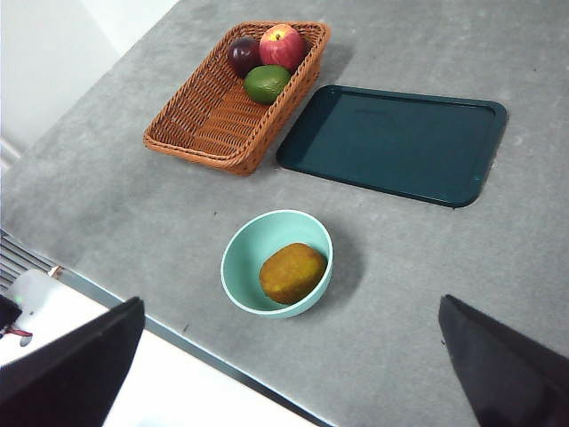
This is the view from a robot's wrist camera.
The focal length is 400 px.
the mint-green bowl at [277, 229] distance along gripper axis = 314 mm
L/R of the mint-green bowl w.r.t. gripper = Left
